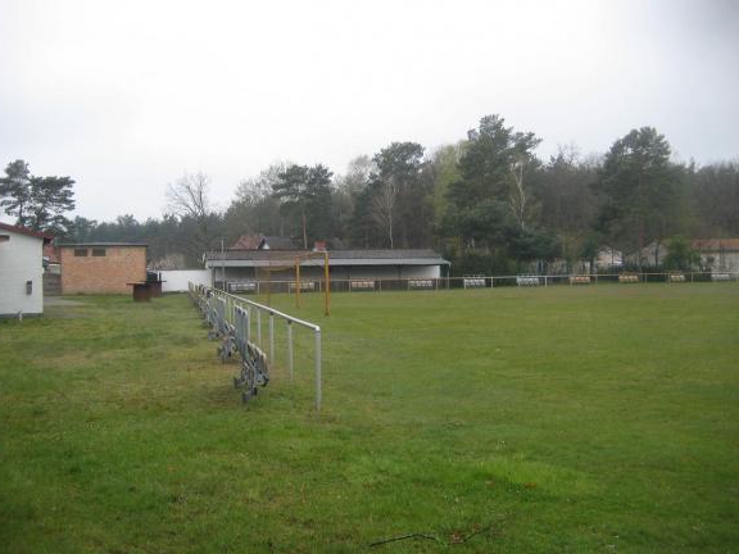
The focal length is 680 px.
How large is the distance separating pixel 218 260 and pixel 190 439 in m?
47.7

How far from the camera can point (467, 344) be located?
14701 mm

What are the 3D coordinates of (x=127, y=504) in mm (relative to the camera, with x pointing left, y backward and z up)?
(1680, -4741, -1582)

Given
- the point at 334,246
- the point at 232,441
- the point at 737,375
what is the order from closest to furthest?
1. the point at 232,441
2. the point at 737,375
3. the point at 334,246

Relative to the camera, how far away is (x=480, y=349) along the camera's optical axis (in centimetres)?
1378

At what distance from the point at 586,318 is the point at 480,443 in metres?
15.4

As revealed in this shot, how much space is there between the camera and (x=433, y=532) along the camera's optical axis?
167 inches

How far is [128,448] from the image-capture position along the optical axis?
20.3ft

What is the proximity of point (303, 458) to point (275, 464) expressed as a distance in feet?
0.94

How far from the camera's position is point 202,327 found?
19386 millimetres

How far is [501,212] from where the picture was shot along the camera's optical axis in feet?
197

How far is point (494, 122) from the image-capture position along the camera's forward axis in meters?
67.4

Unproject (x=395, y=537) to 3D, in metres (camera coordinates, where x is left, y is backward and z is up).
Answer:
(-0.16, -4.17, -1.59)

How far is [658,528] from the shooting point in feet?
14.1

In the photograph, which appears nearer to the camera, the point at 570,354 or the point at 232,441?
the point at 232,441

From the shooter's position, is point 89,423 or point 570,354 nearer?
point 89,423

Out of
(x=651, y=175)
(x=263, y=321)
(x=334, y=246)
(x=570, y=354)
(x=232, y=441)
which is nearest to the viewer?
(x=232, y=441)

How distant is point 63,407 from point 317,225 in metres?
61.2

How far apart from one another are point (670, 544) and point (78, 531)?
3.61 meters

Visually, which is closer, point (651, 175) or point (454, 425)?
point (454, 425)

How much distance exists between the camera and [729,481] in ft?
17.2

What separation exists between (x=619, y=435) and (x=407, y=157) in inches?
2670

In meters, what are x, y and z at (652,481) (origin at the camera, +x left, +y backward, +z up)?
(-2.17, -5.25, -1.57)
